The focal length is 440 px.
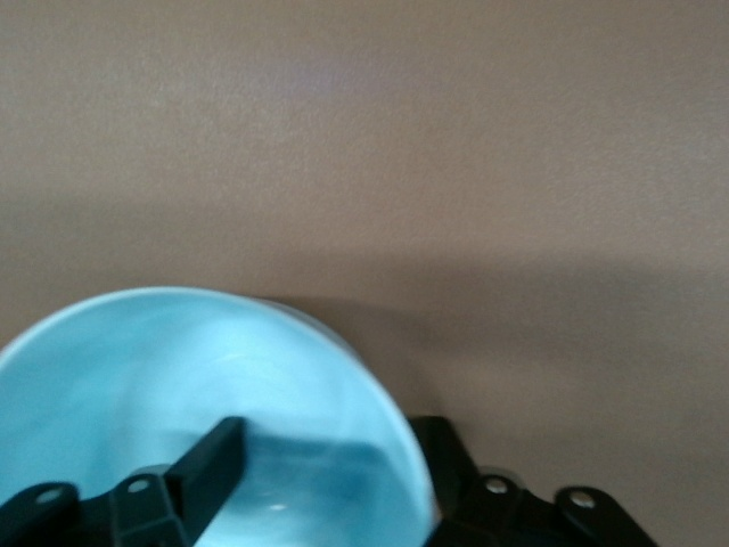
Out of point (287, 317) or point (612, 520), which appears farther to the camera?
point (287, 317)

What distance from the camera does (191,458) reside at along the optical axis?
124 mm

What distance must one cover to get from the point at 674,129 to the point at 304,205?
11.6 centimetres

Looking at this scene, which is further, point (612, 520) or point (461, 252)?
point (461, 252)

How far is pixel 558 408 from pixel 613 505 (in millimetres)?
46

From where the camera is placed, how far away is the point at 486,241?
0.140 metres

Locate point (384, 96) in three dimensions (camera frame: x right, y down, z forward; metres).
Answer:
(0.005, -0.055, 0.135)

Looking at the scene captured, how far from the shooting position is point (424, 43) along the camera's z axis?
0.132m

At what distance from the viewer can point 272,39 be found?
13.4 centimetres

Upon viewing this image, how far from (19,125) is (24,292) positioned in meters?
0.055

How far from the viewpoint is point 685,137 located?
0.436ft

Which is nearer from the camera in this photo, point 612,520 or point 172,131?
point 612,520

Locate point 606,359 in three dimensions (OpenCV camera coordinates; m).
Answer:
(0.078, 0.028, 0.143)

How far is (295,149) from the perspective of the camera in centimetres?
13.8

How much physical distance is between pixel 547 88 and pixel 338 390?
0.370ft

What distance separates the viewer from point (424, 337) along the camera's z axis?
0.474 feet

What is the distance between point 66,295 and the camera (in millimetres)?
148
